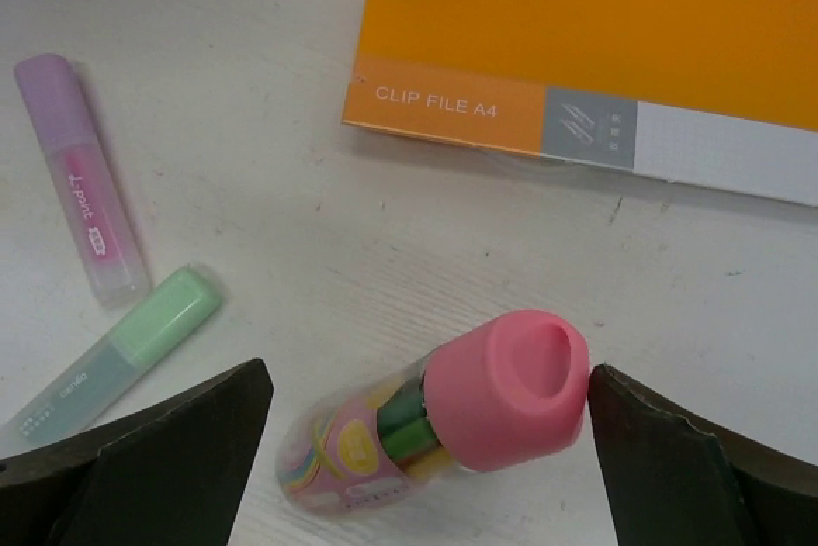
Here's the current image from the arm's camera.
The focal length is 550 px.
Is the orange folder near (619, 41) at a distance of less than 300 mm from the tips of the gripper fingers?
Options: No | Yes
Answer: Yes
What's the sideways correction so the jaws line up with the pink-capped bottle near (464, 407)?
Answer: 1.0 cm right
